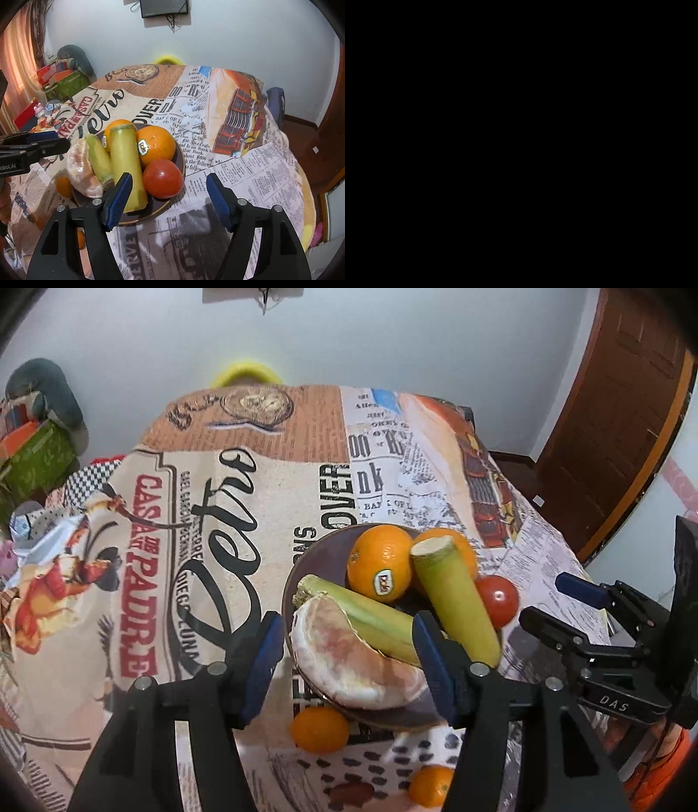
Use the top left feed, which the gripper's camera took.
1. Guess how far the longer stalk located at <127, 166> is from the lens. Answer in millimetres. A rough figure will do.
149mm
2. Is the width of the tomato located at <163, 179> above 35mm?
yes
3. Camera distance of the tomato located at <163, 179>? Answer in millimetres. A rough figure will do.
143mm
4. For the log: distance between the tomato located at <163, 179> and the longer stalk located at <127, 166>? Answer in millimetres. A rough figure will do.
44mm
